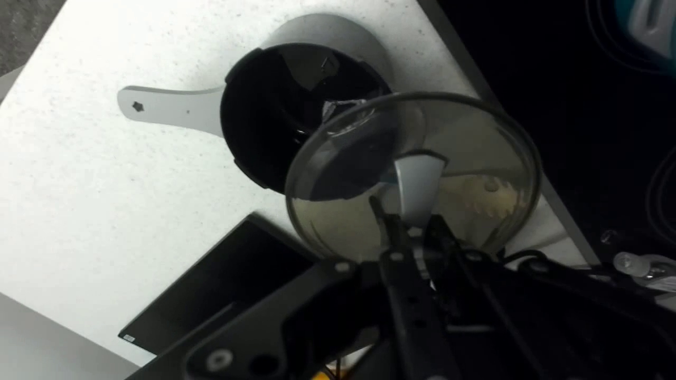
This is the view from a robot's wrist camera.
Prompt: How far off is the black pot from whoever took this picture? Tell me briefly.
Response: It's roughly 12.7 inches from the lens.

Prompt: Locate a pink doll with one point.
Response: I can't tell, because I don't see any pink doll.

